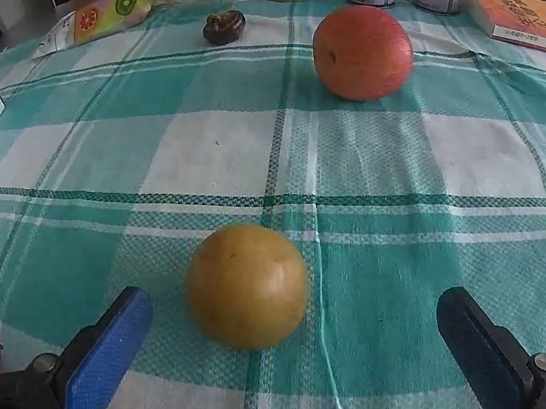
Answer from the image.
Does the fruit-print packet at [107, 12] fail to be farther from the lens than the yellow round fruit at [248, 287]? no
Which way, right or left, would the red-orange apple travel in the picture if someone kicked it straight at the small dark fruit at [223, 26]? left
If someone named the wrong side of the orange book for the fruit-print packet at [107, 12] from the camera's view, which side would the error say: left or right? right
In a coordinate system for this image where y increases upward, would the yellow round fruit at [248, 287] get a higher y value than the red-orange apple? no
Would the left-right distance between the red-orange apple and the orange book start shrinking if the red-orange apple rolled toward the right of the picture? yes
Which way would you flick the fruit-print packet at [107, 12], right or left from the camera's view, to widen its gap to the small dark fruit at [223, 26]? left
